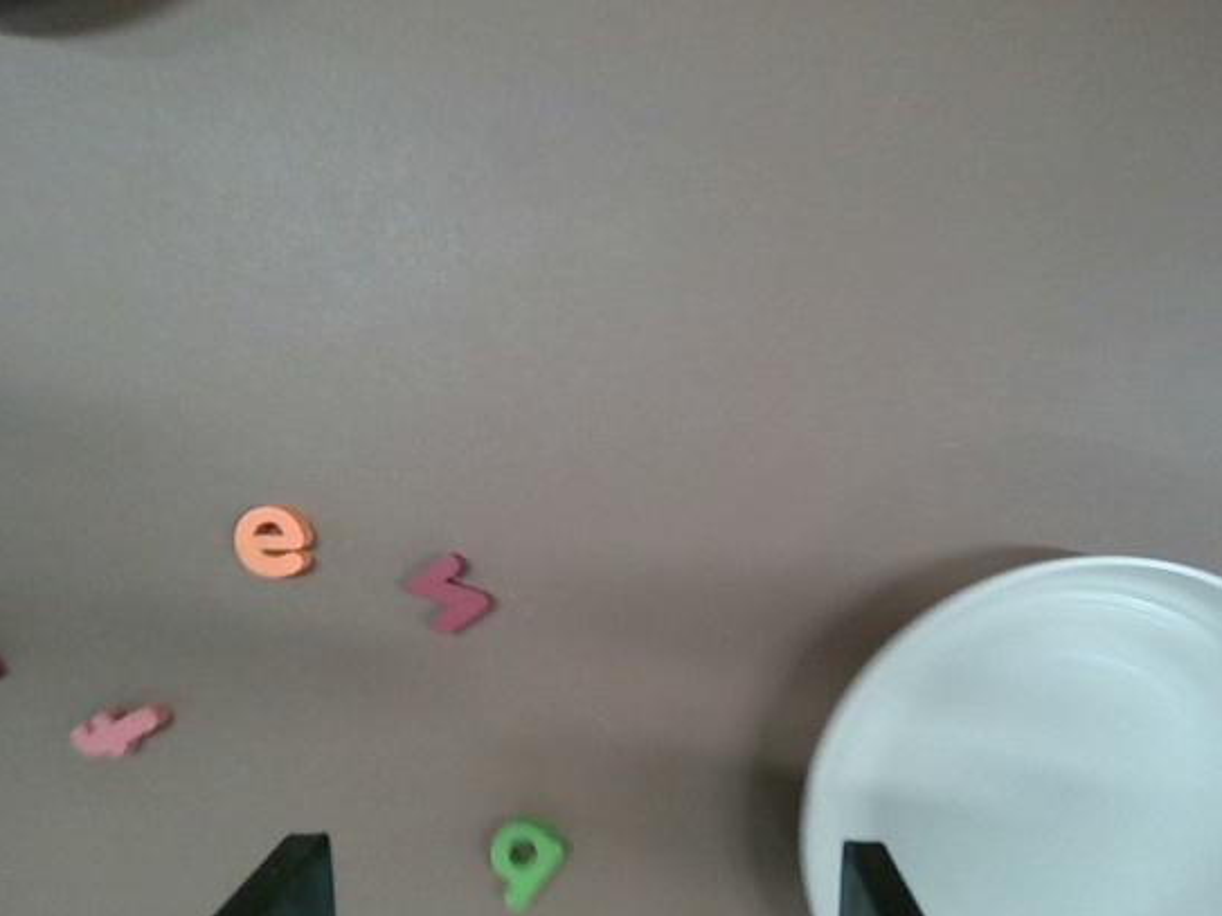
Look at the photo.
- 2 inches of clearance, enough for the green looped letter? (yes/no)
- yes
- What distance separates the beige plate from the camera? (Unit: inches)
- 12.7 inches
